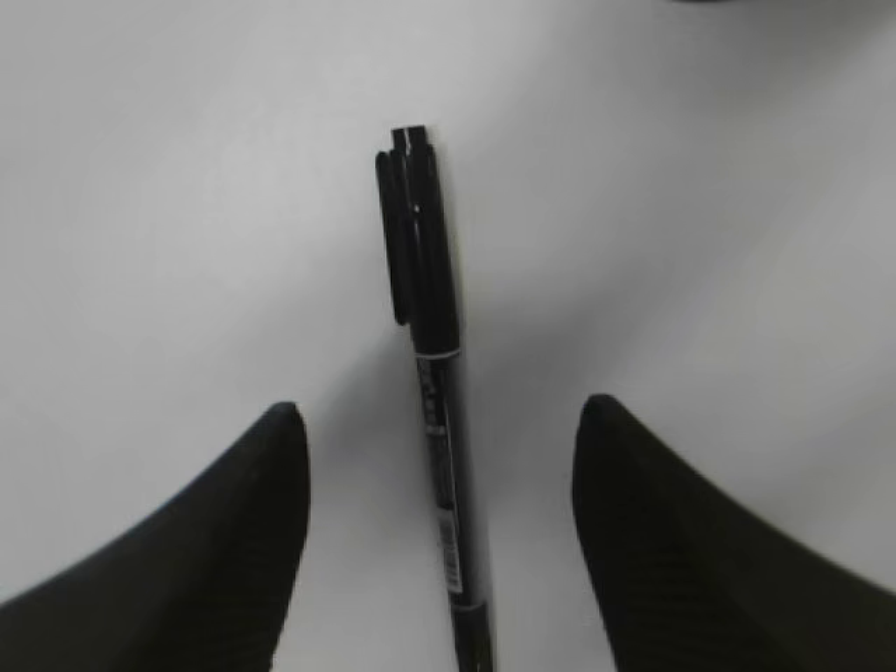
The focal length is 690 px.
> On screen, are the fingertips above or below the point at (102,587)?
above
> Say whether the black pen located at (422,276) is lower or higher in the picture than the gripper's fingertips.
higher
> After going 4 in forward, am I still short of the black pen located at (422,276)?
no
